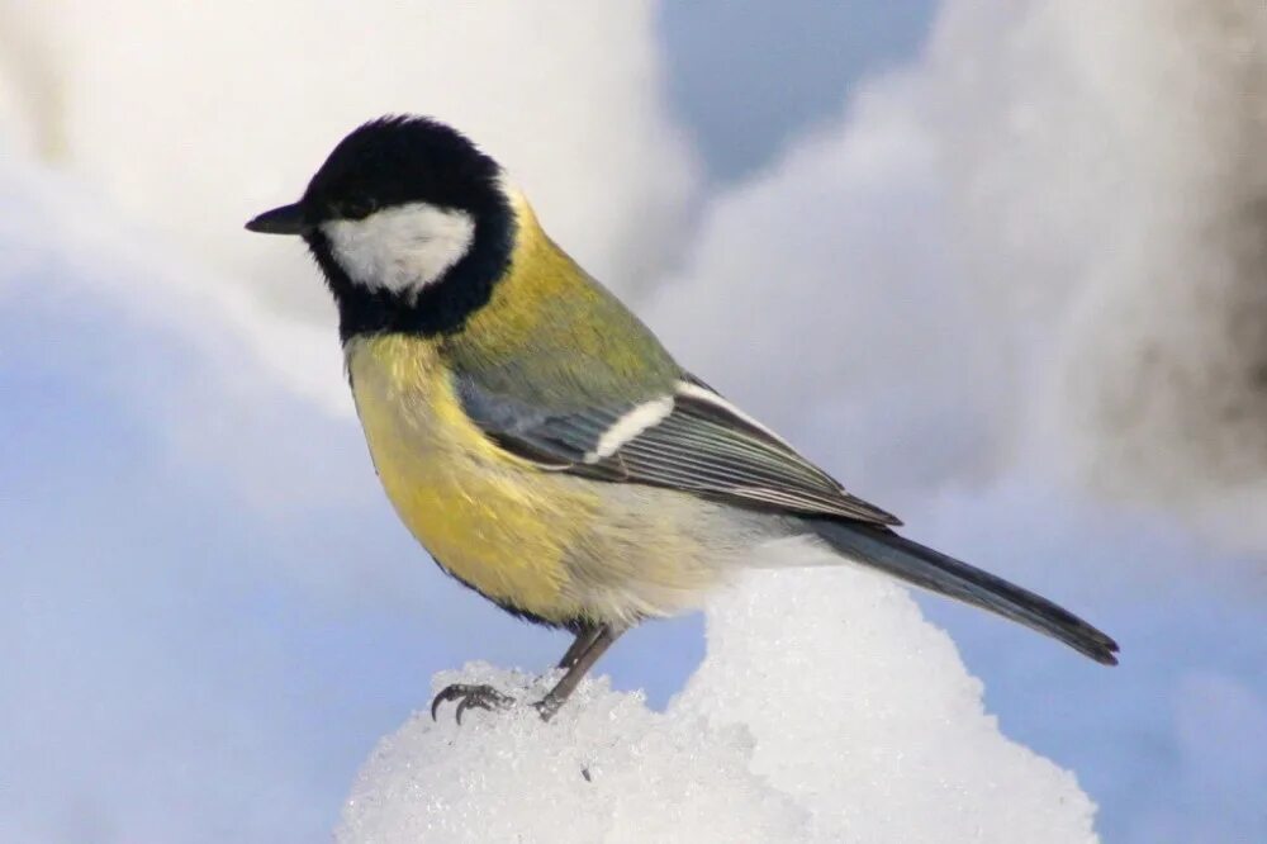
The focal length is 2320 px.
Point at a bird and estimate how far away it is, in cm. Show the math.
Location: (563, 418)
Endpoints: (278, 209), (1114, 659)
Size in pixels = √((1114 − 278)² + (659 − 209)²) = 949 px
Actual size ≈ 13.2 cm
Depth = focal length × actual size ÷ size in pixels = 2320 × 13.2 ÷ 949 = 32.3 cm
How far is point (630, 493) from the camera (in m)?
0.32
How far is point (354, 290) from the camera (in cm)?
32.5
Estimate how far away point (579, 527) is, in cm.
31.6
